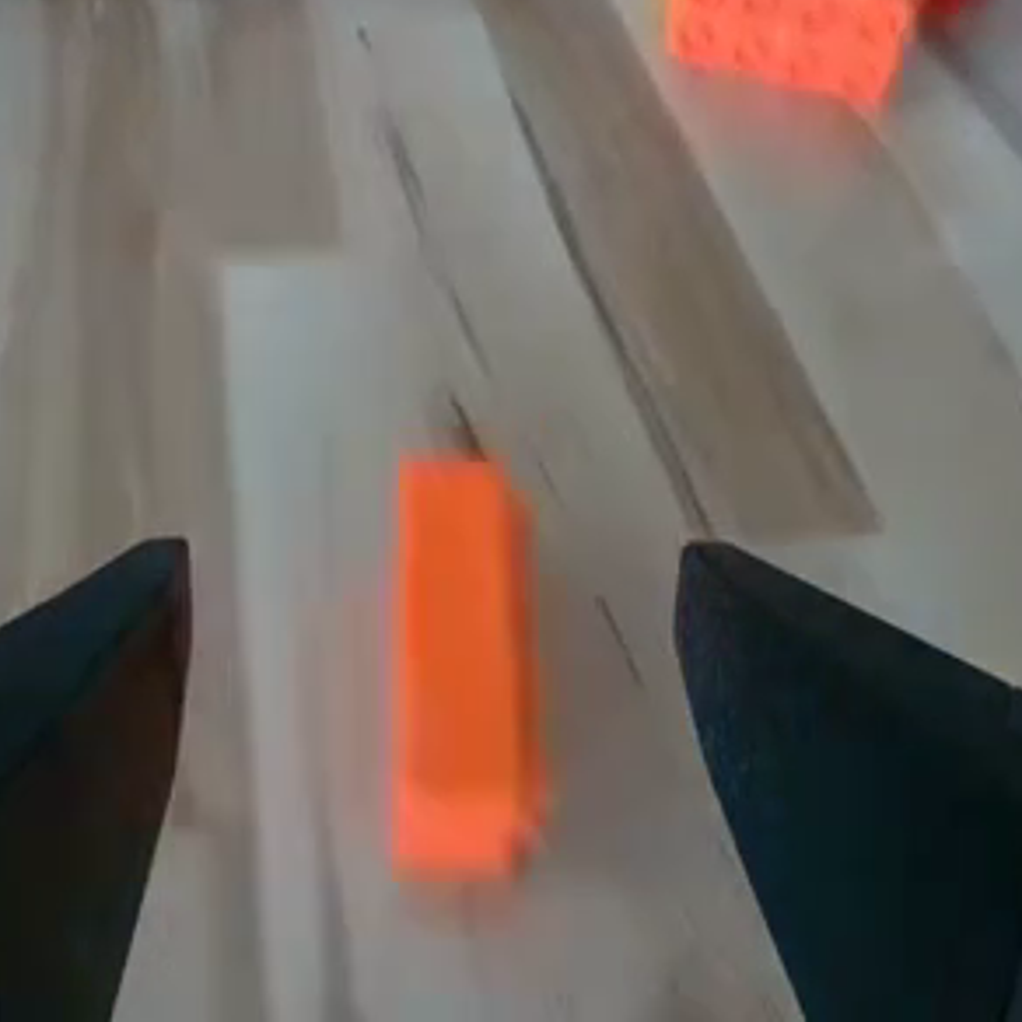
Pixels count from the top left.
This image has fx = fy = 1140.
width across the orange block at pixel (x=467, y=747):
2.2 cm
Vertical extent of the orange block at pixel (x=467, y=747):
3.2 cm
